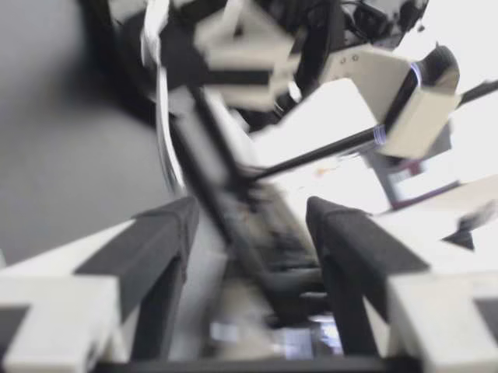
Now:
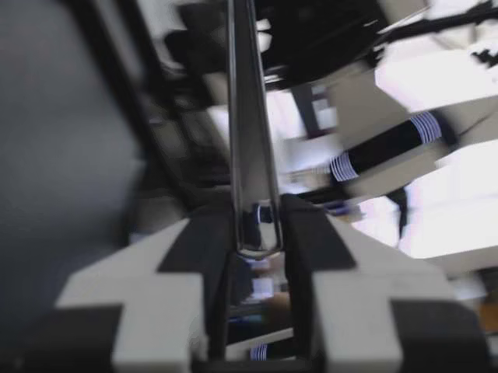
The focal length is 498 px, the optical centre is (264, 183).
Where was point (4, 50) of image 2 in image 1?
[112, 181]
